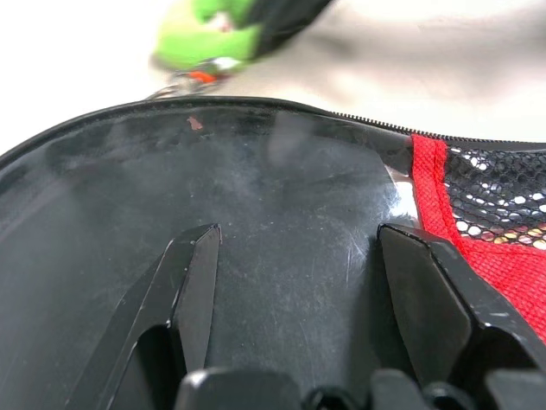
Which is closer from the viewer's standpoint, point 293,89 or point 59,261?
point 59,261

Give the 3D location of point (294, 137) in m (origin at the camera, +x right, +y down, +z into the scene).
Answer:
(0.008, -0.027, 0.134)

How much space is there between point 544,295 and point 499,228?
0.078 ft

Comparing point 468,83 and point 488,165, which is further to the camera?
point 468,83

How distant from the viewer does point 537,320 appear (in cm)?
8.6

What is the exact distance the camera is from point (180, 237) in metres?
0.086

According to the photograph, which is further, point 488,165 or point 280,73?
point 280,73

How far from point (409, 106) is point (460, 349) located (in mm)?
116

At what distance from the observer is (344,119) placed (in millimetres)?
134

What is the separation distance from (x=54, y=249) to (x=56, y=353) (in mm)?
35

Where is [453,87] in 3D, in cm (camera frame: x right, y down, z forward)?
(8.5, -5.5, 15.8)

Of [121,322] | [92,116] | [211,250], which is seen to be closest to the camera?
[121,322]

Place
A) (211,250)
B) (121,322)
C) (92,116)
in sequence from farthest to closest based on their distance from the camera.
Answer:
(92,116), (211,250), (121,322)

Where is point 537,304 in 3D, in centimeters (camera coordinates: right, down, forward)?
(7.0, 2.6, 8.9)

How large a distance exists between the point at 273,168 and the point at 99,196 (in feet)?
0.210

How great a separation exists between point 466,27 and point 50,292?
0.231 meters

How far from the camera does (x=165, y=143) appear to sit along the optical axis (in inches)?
5.28

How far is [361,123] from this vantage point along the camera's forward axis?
0.132 m

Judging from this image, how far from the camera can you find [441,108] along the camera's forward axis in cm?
15.1

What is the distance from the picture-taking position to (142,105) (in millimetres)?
137

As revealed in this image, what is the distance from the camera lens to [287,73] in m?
0.162

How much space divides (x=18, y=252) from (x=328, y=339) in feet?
0.340

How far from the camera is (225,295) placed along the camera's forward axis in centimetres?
10.2
